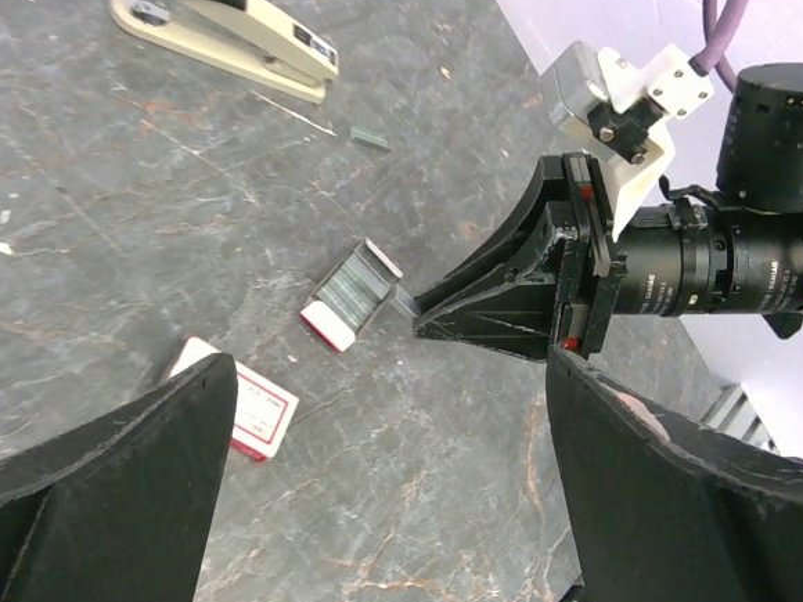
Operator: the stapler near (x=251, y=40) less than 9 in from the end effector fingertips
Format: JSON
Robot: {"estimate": false}
